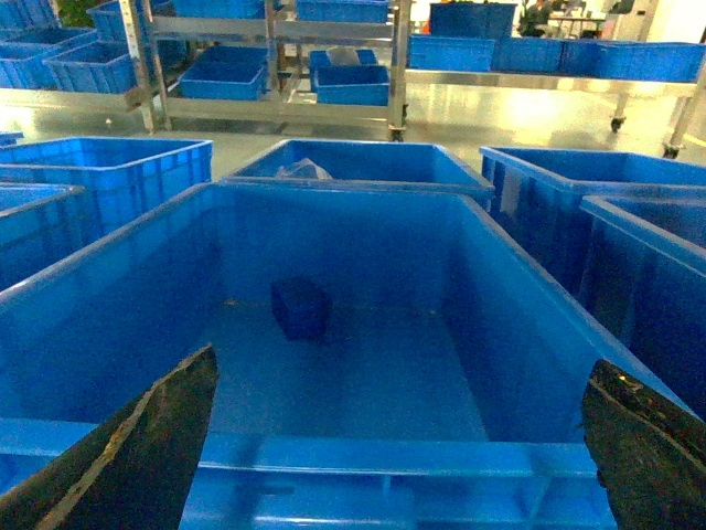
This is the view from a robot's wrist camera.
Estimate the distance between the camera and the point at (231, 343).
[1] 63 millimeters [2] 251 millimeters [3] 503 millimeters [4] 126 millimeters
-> 3
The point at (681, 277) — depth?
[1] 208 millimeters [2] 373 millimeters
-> 2
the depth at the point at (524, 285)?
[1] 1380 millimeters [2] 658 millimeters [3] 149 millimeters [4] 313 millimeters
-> 4
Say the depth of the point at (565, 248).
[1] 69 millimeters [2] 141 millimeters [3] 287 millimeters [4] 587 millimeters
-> 4
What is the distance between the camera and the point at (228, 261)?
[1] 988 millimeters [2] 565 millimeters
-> 2
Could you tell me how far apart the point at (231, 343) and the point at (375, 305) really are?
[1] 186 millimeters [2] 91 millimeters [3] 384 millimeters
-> 1
